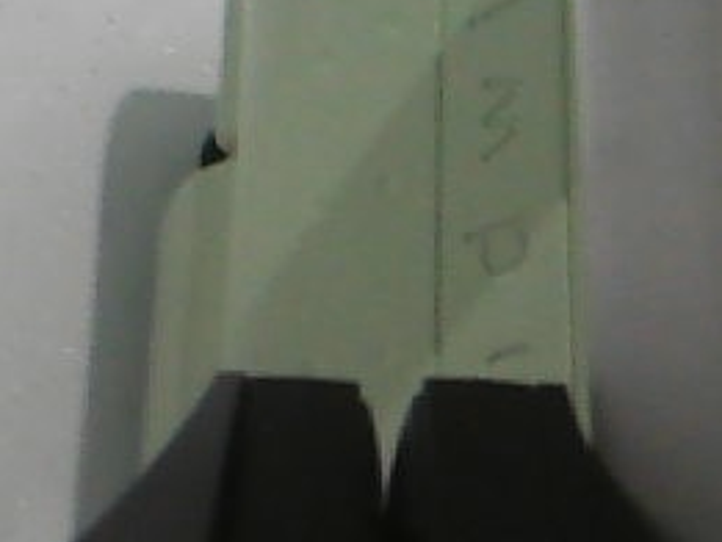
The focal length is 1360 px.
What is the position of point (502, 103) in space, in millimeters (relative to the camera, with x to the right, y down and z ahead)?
(17, -21, 166)

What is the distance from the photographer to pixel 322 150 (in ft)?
0.646

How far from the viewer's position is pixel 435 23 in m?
0.179

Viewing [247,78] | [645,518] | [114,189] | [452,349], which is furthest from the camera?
[114,189]

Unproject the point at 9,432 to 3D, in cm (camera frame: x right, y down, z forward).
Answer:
(-7.8, 3.6, 30.9)

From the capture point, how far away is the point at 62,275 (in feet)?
1.057

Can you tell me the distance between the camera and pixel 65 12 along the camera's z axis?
33.5cm

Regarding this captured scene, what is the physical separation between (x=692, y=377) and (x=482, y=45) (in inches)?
3.14

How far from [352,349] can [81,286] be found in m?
0.155

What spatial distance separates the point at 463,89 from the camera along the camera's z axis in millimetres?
173

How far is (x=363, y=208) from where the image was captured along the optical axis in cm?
18.6

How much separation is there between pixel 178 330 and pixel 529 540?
0.721ft

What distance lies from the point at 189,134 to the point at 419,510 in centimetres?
26.2

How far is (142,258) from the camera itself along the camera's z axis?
33.4 cm

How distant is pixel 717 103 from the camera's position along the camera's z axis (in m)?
0.101

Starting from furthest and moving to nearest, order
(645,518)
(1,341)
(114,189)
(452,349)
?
(114,189), (1,341), (452,349), (645,518)

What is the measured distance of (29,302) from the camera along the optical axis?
31.7cm

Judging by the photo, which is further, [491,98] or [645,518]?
[491,98]

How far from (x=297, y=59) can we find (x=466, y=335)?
62mm

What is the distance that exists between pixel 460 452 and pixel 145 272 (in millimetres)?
239

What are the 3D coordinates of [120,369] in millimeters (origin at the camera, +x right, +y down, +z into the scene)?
(-57, 23, 326)

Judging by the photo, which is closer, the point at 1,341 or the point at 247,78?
the point at 247,78

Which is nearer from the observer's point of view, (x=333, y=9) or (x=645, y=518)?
(x=645, y=518)
